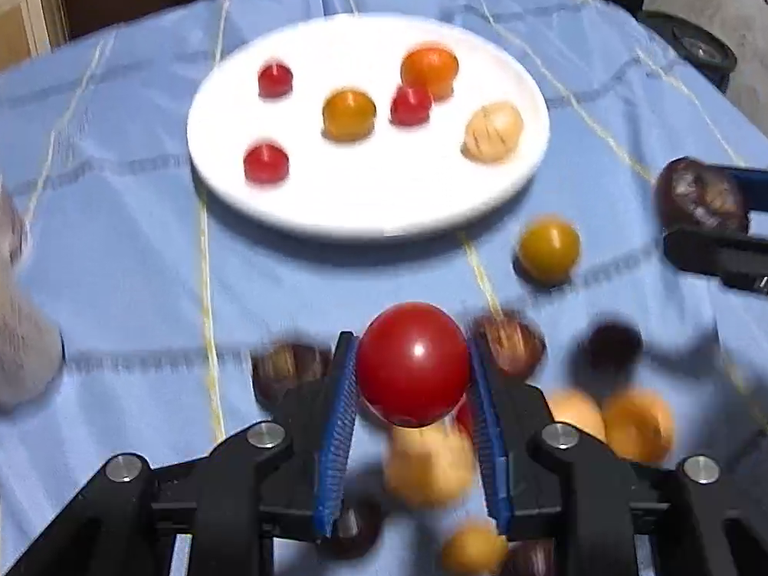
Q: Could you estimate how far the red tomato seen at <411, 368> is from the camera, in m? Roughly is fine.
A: around 0.10 meters
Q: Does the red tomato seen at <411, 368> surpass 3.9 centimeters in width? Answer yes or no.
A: no
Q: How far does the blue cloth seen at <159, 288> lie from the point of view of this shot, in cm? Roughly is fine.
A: around 25 centimeters
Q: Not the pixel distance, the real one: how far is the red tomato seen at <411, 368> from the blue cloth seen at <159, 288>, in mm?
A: around 210 millimeters
